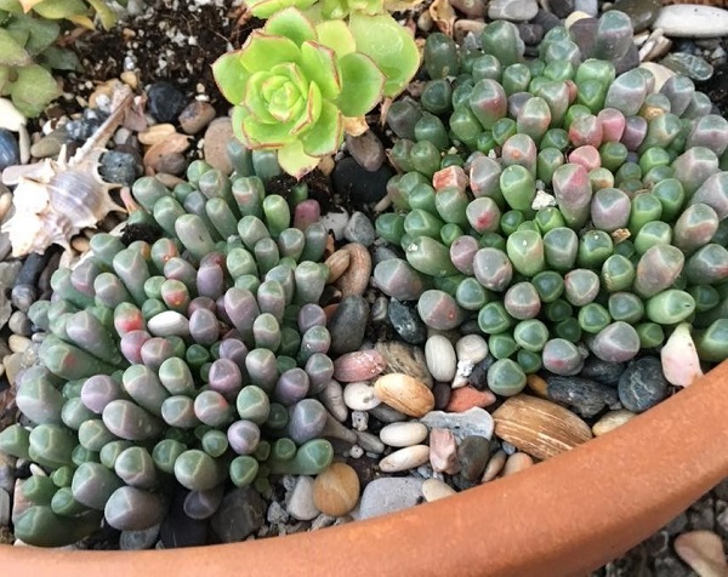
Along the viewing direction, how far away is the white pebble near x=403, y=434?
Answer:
About 14.9 in.
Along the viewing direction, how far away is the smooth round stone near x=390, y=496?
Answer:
About 14.7 in.
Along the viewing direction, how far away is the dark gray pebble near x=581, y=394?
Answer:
About 14.6 in.
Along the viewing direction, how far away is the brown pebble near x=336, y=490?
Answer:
About 14.6 in.
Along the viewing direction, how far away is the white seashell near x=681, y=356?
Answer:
About 14.0 in.
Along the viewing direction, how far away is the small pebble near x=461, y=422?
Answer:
About 14.9 in.
